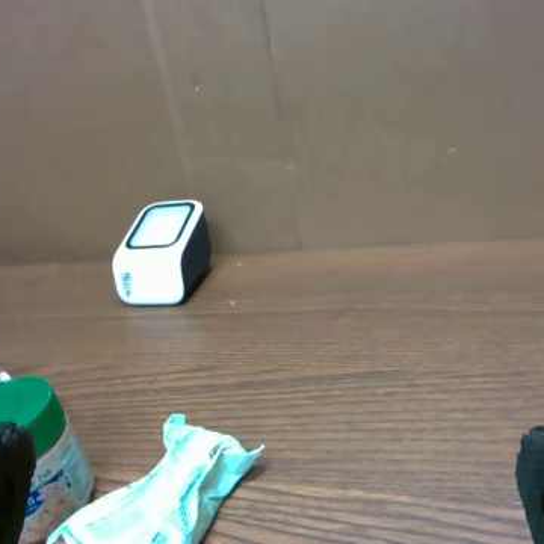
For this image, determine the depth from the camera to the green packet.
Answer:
Close to 27.6 cm.
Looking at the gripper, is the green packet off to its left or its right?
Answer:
Should be left.
